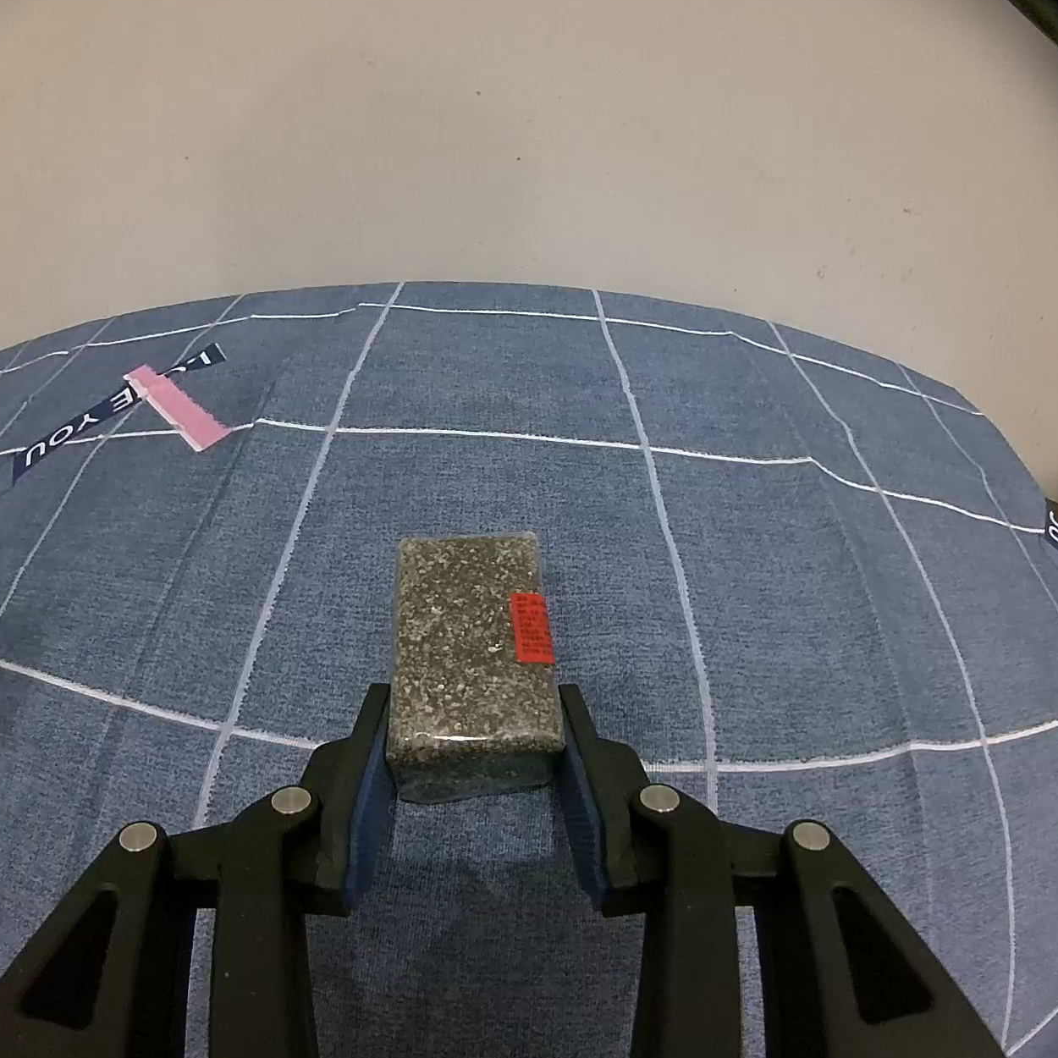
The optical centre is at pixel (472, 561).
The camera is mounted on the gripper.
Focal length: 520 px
[request] position of the speckled bar wrt camera, x right, y down, z forward, units centimeters?
[reply] 0.1, 3.0, 10.1
